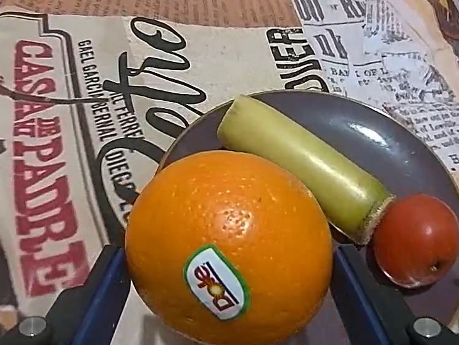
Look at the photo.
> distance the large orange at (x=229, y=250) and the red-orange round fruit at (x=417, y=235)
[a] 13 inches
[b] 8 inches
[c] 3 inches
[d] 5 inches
[d]
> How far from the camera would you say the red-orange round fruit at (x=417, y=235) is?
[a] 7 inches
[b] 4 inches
[a]
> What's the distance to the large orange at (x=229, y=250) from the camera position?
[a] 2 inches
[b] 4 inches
[b]
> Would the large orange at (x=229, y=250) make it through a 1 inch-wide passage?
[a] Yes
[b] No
[b]
